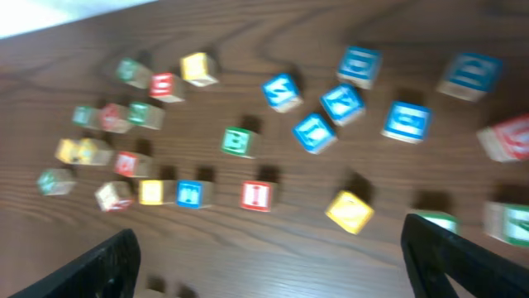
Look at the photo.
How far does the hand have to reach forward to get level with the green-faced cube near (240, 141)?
around 8.0 in

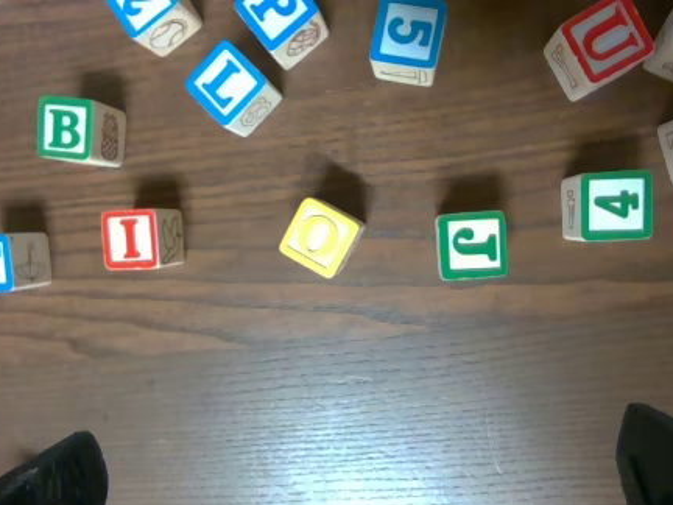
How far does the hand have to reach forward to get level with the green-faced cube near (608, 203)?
around 5.6 in

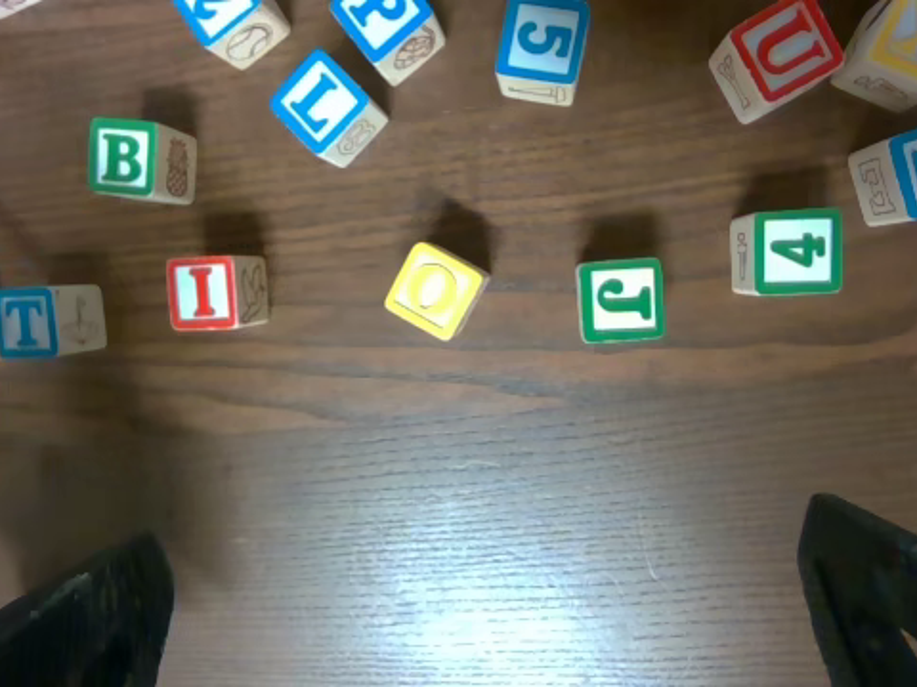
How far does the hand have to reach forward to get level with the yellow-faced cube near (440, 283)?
around 6.0 in

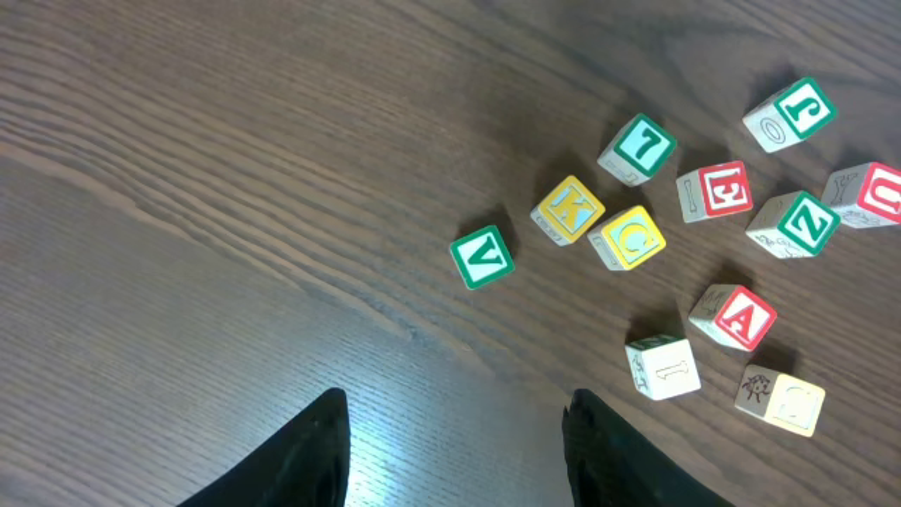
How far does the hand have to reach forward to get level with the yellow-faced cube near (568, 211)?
around 7.2 in

